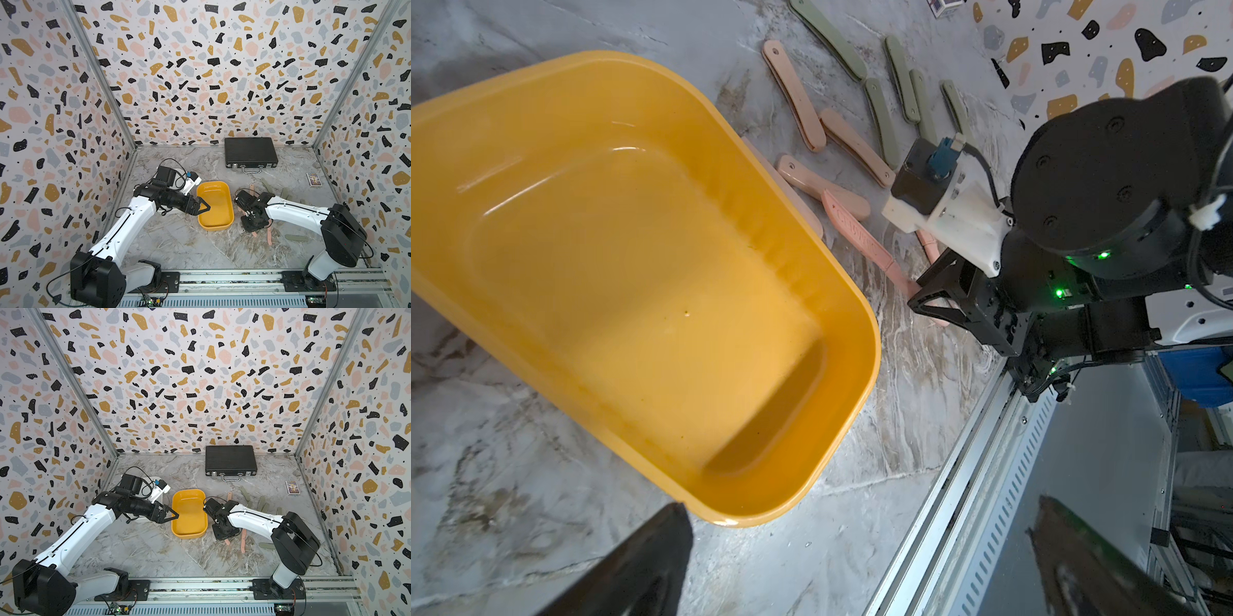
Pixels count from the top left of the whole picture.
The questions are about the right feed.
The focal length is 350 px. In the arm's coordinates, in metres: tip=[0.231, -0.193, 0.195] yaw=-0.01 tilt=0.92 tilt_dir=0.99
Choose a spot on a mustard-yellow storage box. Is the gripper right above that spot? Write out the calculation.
Mustard-yellow storage box: pixel (613, 276)
Where the gripper would land: (710, 460)
Error right in the picture ≈ -0.069 m
Error up in the picture ≈ 0.106 m
Picture right, in the arm's axes = (cos(yaw), sin(yaw)) = (cos(-0.01), sin(-0.01)) = (1.000, -0.010)
Picture up, in the arm's axes = (-sin(yaw), cos(yaw)) = (0.010, 1.000)
Move = error right × picture right + error up × picture up = -0.069 × (1.000, -0.010) + 0.106 × (0.010, 1.000) = (-0.068, 0.107) m
Target = tip + move = (0.231, -0.193) + (-0.068, 0.107) = (0.163, -0.086) m
Length of the move = √((-0.068)² + 0.107²) = 0.127 m
Lined up (within 0.02 m)? 0.127 ≥ 0.02, so no
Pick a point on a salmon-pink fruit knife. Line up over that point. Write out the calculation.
Salmon-pink fruit knife: pixel (857, 239)
Where the gripper would land: (710, 460)
Error right in the picture ≈ 0.102 m
Error up in the picture ≈ 0.171 m
Picture right, in the arm's axes = (cos(yaw), sin(yaw)) = (cos(-0.01), sin(-0.01)) = (1.000, -0.010)
Picture up, in the arm's axes = (-sin(yaw), cos(yaw)) = (0.010, 1.000)
Move = error right × picture right + error up × picture up = 0.102 × (1.000, -0.010) + 0.171 × (0.010, 1.000) = (0.104, 0.170) m
Target = tip + move = (0.231, -0.193) + (0.104, 0.170) = (0.335, -0.023) m
Length of the move = √(0.104² + 0.170²) = 0.199 m
Lined up before the move (within 0.02 m)? 0.199 ≥ 0.02, so no
